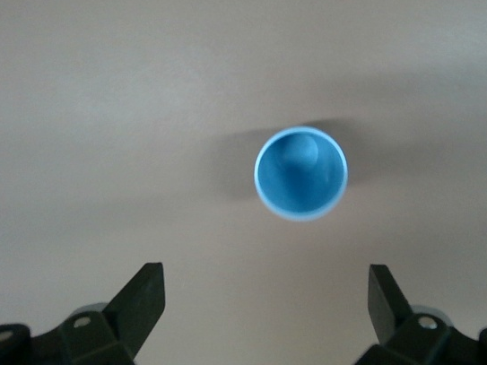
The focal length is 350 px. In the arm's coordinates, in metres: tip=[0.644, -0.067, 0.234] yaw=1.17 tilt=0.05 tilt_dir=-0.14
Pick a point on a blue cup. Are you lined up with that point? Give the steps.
Blue cup: pixel (300, 174)
Where the gripper would land: (273, 207)
Error right in the picture ≈ 0.027 m
Error up in the picture ≈ 0.007 m
Picture right, in the arm's axes = (cos(yaw), sin(yaw)) = (cos(1.17), sin(1.17)) = (0.390, 0.921)
Picture up, in the arm's axes = (-sin(yaw), cos(yaw)) = (-0.921, 0.390)
Move = error right * picture right + error up * picture up = 0.027 * (0.390, 0.921) + 0.007 * (-0.921, 0.390) = (0.004, 0.028) m
Target = tip + move = (0.644, -0.067) + (0.004, 0.028) = (0.648, -0.039) m
Length of the move = sqrt(0.004^2 + 0.028^2) = 0.028 m
Lined up (within 0.02 m)? 0.028 >= 0.02, so no
